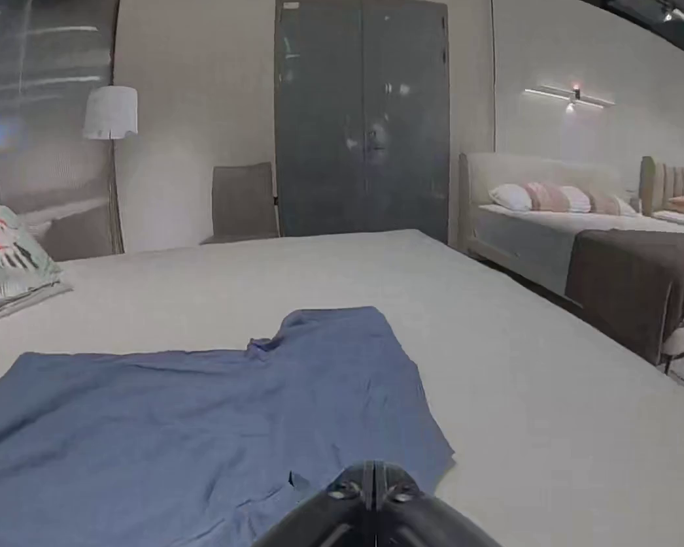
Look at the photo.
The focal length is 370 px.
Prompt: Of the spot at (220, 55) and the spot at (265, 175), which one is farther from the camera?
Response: The spot at (220, 55)

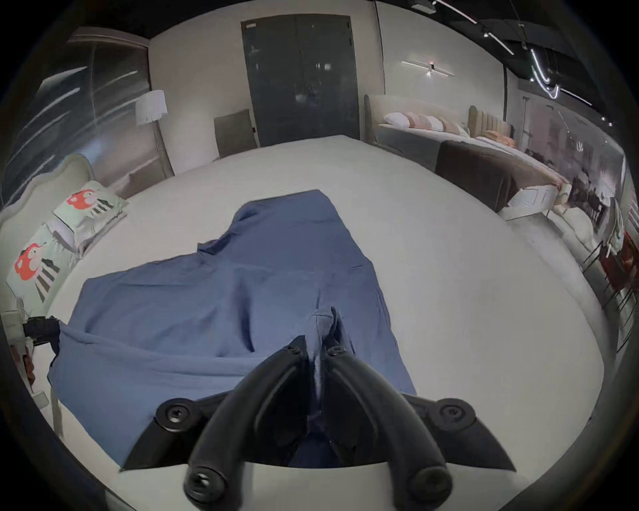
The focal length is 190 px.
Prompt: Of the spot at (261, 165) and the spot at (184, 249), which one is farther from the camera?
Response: The spot at (261, 165)

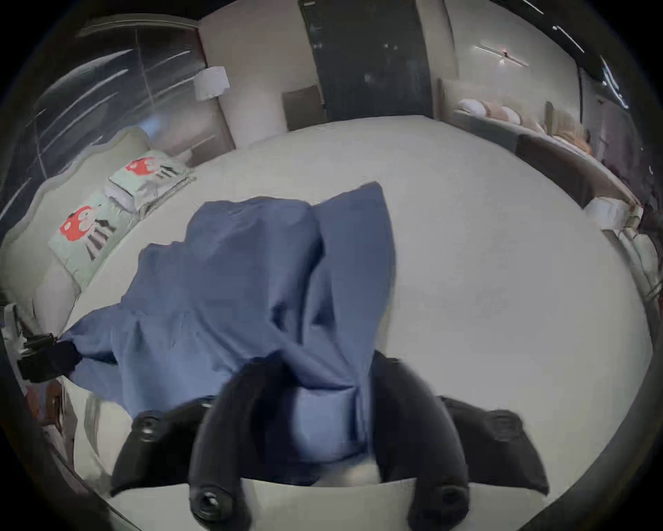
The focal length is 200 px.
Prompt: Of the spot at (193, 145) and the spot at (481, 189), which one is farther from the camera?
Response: The spot at (193, 145)

